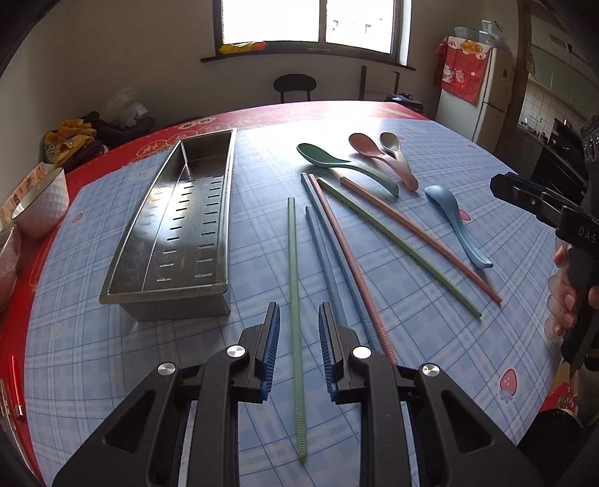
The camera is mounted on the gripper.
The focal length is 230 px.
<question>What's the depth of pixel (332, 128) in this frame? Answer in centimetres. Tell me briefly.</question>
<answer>I'd estimate 41.8 cm.</answer>
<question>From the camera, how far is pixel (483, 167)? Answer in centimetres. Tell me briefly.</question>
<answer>I'd estimate 35.5 cm.</answer>
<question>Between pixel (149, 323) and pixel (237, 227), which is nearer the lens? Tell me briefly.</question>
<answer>Pixel (149, 323) is nearer the lens.</answer>
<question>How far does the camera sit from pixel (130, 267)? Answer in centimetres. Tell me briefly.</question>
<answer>Close to 15.1 cm.</answer>
